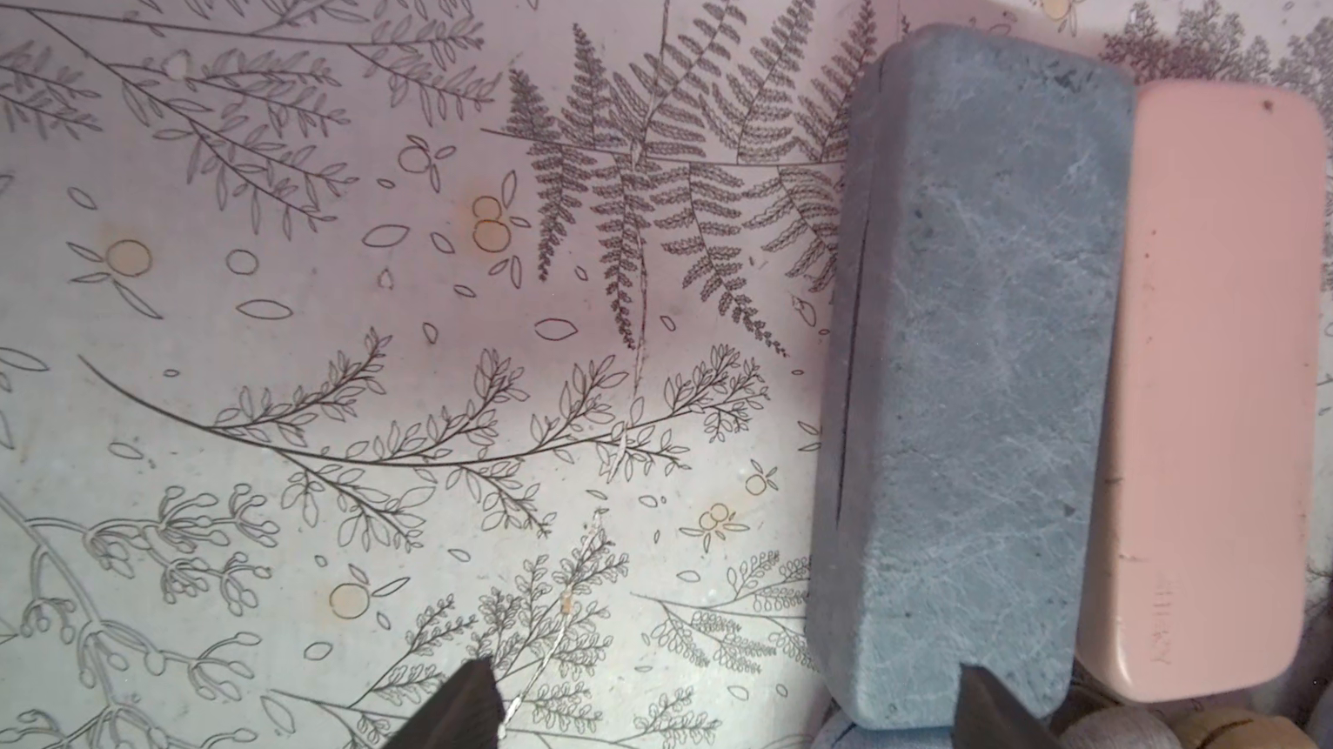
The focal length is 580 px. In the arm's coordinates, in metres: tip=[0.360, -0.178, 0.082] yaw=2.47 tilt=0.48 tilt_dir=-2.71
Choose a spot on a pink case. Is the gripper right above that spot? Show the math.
Pink case: at (1188, 627)
Spot straight below the gripper: (685, 532)
Offset right in the picture ≈ 0.140 m
Offset up in the picture ≈ -0.027 m
Picture right, in the arm's axes = (cos(yaw), sin(yaw)) = (cos(2.47), sin(2.47)) = (-0.783, 0.622)
Picture up, in the arm's axes = (-sin(yaw), cos(yaw)) = (-0.622, -0.783)
Move = offset right × picture right + offset up × picture up = 0.140 × (-0.783, 0.622) + (-0.027) × (-0.622, -0.783) = (-0.093, 0.108) m
New position = tip + move = (0.360, -0.178) + (-0.093, 0.108) = (0.267, -0.070) m
Length of the move = √((-0.093)² + 0.108²) = 0.143 m
Lined up (within 0.02 m)? 0.143 ≥ 0.02, so no
